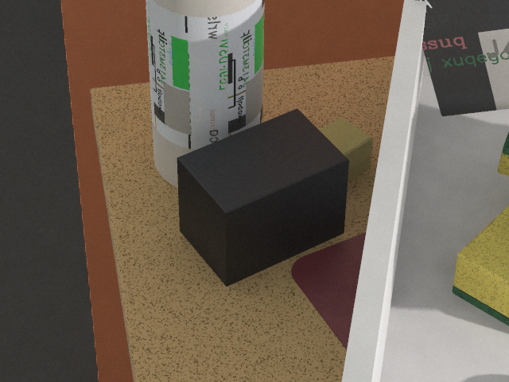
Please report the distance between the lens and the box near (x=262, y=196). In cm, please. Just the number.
92.4

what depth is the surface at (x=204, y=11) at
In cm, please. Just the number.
91.7

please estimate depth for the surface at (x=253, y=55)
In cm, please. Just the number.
96.0

